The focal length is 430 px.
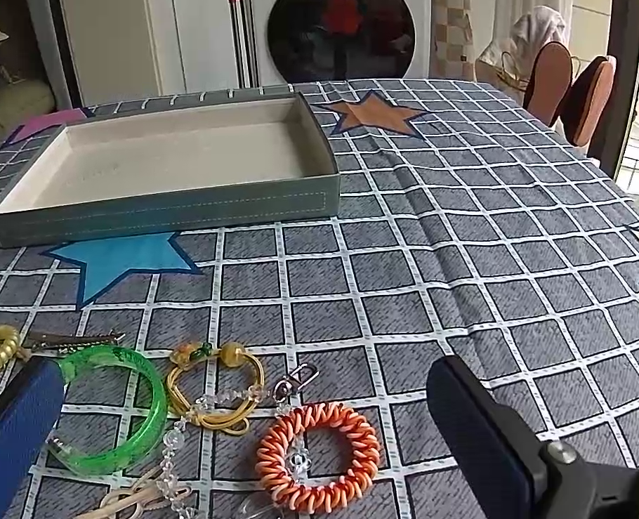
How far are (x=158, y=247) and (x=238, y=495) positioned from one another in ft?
0.643

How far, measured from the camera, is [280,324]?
0.247 metres

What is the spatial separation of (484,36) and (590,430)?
1611mm

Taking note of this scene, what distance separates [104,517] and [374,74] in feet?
4.779

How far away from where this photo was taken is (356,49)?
131.2 centimetres

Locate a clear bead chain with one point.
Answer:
[198, 501]

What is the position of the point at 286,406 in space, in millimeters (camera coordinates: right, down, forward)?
(-14, 72, 201)

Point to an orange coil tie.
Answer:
(318, 457)

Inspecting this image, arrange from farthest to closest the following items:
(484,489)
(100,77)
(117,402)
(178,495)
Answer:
1. (100,77)
2. (117,402)
3. (178,495)
4. (484,489)

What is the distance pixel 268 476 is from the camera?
163 millimetres

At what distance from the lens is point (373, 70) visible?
1.361 m

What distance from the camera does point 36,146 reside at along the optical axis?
47.7 centimetres

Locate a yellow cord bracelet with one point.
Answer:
[215,390]

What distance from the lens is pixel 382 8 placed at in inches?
48.47

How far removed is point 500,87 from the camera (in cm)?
106.1

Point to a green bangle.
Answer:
[113, 407]

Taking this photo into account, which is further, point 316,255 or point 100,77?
point 100,77

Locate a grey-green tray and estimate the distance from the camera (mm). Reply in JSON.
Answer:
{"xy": [168, 208], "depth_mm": 301}

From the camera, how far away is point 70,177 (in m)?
0.387

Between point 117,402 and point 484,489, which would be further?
point 117,402

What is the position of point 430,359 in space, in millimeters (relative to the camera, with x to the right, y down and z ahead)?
(61, 54, 224)

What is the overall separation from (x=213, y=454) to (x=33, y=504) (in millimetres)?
93
